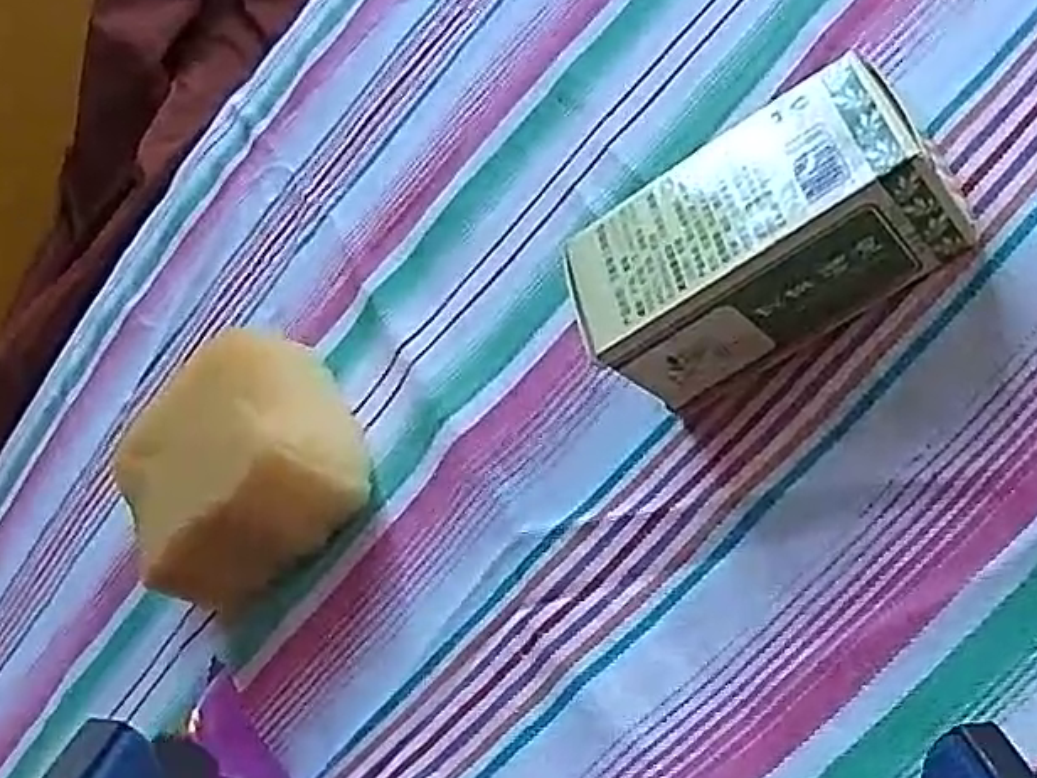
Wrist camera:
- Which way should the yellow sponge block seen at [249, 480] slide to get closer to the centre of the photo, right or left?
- right
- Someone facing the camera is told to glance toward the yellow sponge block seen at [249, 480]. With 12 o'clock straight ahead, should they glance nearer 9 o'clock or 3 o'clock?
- 3 o'clock
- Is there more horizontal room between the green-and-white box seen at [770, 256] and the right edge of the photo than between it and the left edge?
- no
